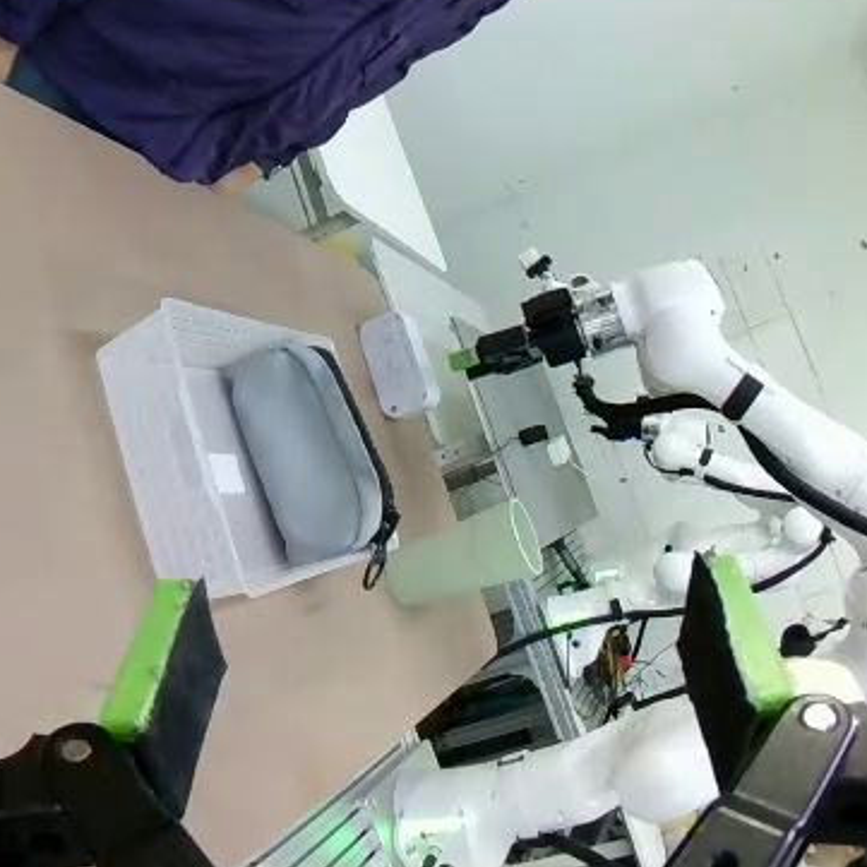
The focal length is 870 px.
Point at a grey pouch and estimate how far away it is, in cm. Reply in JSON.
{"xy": [318, 464], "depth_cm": 69.6}
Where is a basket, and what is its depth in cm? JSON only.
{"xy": [200, 500], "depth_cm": 55.6}
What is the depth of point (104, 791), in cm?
9.4
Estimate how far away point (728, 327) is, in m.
3.264
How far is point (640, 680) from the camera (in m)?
2.451
